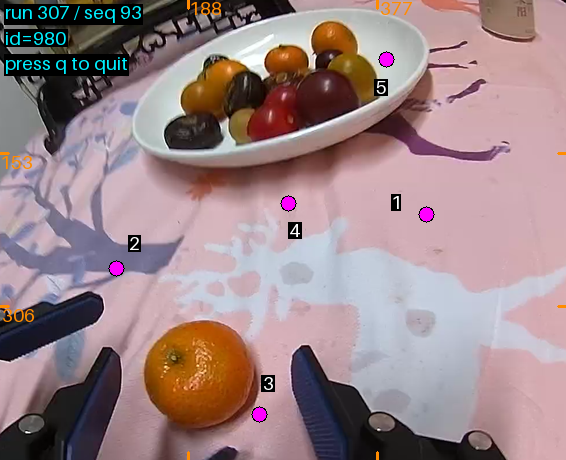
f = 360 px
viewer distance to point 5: 270 mm
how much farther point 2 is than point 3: 83 mm
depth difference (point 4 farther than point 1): 31 mm
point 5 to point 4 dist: 169 mm
